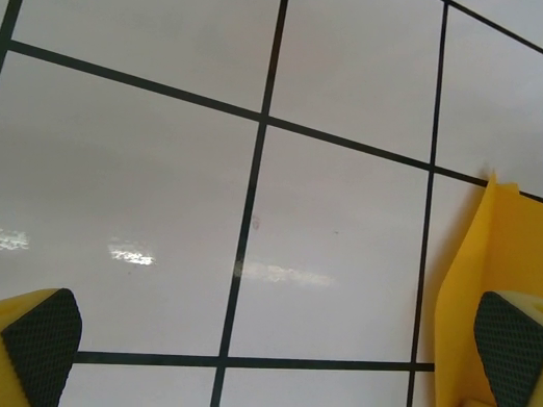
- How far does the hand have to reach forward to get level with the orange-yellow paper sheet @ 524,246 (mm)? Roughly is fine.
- about 127 mm
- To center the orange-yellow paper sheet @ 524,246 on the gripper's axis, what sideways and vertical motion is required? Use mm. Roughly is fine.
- right by 149 mm, down by 82 mm
